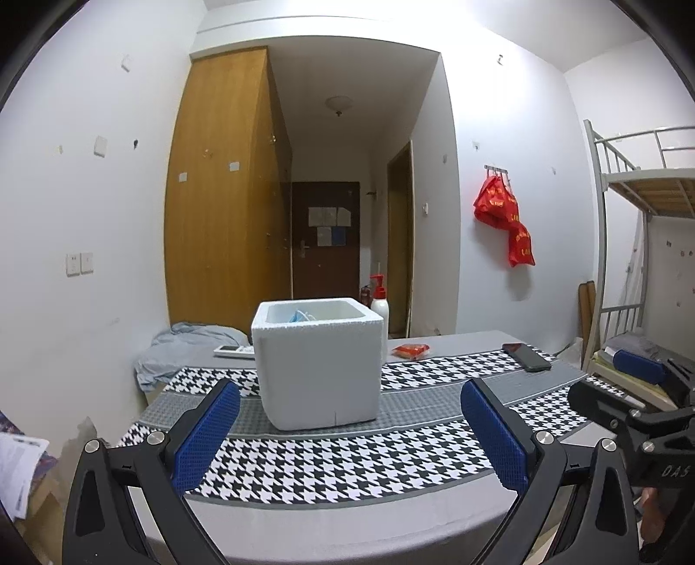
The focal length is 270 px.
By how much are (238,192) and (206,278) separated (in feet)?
1.834

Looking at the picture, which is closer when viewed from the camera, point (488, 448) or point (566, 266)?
point (488, 448)

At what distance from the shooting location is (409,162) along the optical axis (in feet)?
7.332

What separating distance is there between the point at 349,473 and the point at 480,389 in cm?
25.4

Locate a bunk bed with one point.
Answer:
(643, 278)

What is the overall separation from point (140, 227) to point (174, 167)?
49.9 cm

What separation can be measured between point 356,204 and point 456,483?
4118mm

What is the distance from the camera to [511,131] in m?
1.399

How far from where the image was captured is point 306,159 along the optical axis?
3.741 m

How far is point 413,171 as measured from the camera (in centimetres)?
217.0

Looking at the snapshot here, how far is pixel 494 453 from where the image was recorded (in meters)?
0.076

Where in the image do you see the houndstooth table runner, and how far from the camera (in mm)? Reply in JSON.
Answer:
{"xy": [348, 461], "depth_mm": 297}

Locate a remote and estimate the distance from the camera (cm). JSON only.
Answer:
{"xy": [233, 350], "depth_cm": 62.0}

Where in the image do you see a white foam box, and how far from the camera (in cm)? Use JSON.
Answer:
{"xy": [318, 363], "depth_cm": 34.4}

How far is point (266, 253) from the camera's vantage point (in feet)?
7.004

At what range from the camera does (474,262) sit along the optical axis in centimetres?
154.5

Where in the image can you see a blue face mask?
(299, 316)

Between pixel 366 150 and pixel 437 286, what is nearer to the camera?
pixel 437 286

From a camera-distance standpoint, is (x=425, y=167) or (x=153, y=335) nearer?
(x=153, y=335)

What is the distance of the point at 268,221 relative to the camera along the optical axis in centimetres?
210.7

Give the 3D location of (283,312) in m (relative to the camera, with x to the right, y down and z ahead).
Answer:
(-0.121, 0.018, 0.479)

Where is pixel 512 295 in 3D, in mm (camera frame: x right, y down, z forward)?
(1137, -48, 1625)
